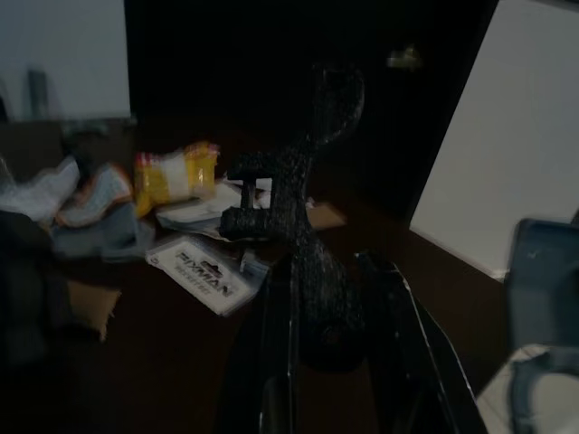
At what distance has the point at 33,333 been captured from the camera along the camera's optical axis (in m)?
0.23

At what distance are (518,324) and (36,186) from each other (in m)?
0.45

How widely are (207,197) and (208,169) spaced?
0.04 metres

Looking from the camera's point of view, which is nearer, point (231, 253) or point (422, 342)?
point (422, 342)

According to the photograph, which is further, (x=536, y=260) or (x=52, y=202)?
(x=52, y=202)

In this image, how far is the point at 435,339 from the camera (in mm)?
76

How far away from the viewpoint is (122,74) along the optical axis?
2.667 ft

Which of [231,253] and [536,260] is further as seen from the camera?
[231,253]

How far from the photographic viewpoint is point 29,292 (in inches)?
8.98

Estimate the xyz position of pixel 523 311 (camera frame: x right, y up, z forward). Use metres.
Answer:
(0.159, -0.068, 0.253)

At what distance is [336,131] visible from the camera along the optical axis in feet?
0.41

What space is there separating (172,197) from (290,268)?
1.253ft

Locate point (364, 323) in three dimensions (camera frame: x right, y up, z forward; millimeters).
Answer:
(18, -28, 94)

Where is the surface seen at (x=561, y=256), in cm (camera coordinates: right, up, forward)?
(18.6, -3.0, 25.4)

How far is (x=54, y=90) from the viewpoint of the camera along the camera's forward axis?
30.62 inches

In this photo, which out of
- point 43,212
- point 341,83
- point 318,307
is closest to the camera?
point 318,307

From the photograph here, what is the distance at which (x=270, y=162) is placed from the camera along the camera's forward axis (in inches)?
5.02

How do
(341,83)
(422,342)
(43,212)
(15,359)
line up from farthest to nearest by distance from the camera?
(43,212)
(15,359)
(341,83)
(422,342)

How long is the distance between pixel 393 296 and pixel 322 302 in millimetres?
20

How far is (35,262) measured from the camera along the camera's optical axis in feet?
0.78

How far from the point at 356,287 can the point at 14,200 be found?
1.300ft

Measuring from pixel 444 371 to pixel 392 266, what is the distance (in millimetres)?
32

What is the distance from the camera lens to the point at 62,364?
25.4 cm
